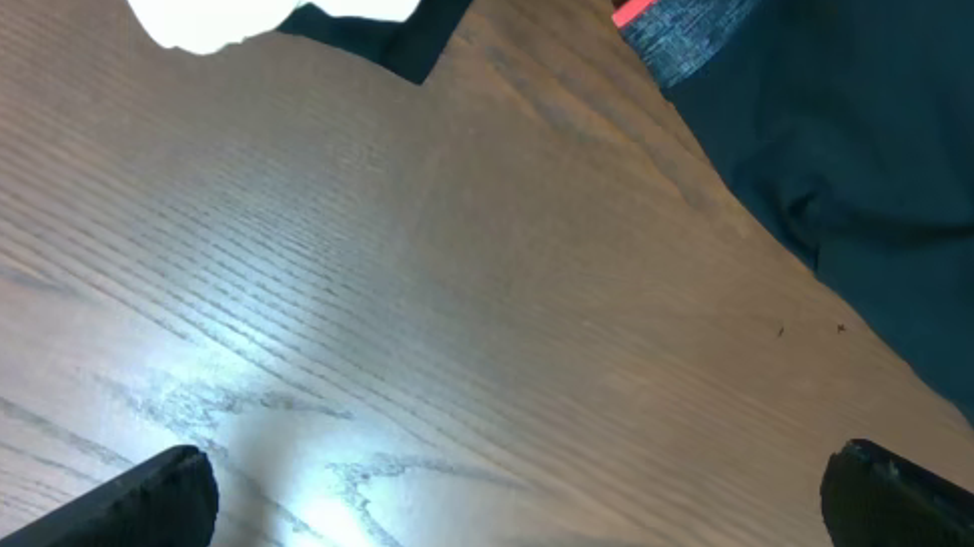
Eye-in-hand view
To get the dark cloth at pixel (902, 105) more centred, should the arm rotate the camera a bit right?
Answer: Yes
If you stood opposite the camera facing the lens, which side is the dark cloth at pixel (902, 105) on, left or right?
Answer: Left
